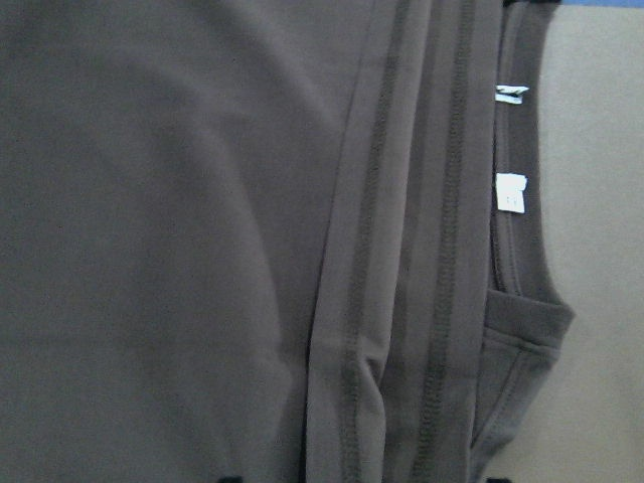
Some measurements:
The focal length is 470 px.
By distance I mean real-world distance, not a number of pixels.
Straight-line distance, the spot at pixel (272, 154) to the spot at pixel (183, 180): 2 inches.
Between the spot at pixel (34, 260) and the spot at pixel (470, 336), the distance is 8 inches.
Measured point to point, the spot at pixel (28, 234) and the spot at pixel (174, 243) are 3 inches apart.
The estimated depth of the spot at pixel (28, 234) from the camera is 9 inches.
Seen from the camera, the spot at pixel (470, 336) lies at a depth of 8 inches.
